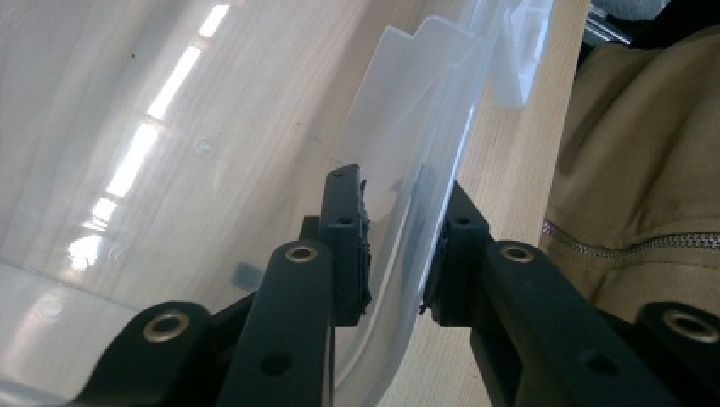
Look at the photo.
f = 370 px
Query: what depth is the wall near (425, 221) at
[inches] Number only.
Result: 3.1
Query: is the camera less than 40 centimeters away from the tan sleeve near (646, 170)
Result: yep
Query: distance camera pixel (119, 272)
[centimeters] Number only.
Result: 14.6
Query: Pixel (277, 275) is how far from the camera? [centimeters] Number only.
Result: 6.7
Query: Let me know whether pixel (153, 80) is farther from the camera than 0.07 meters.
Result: yep
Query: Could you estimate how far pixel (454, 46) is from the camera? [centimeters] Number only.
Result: 8.5
